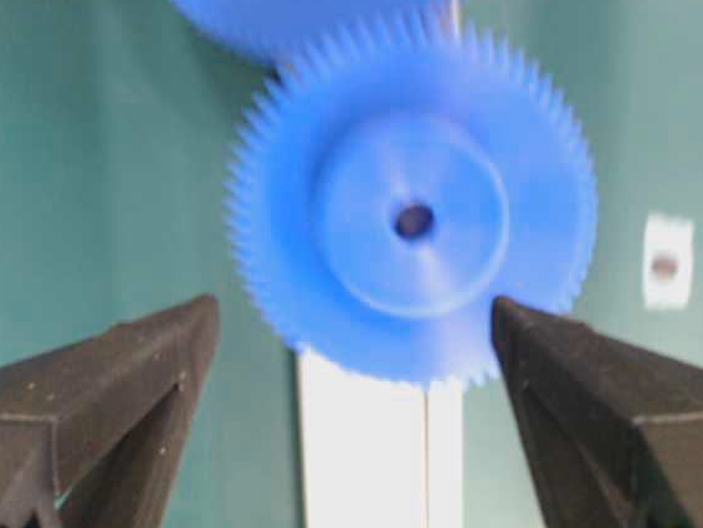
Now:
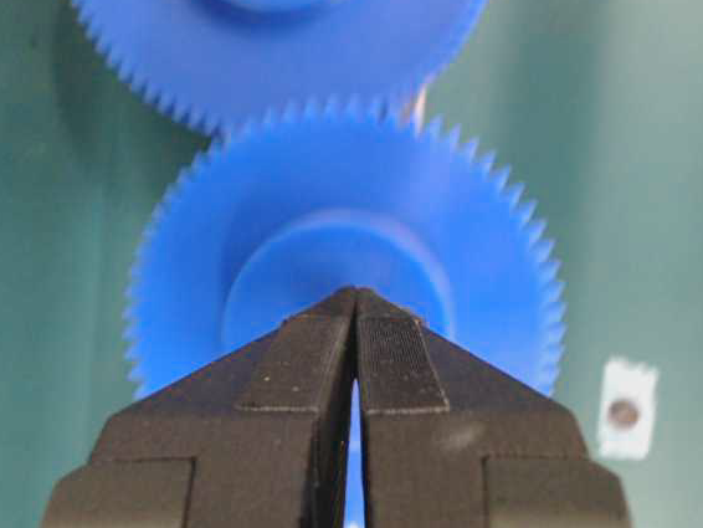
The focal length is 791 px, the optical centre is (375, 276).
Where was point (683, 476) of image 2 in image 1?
out of view
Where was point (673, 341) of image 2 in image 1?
out of view
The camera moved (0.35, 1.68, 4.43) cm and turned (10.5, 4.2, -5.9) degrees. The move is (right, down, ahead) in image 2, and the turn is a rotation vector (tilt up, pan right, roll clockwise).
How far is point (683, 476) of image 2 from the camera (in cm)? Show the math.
Match in image 1: out of view, so can't triangulate
Estimated depth ≈ 25.8 cm
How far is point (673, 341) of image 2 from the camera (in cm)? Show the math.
Match in image 1: out of view, so can't triangulate
Estimated depth ≈ 25.8 cm
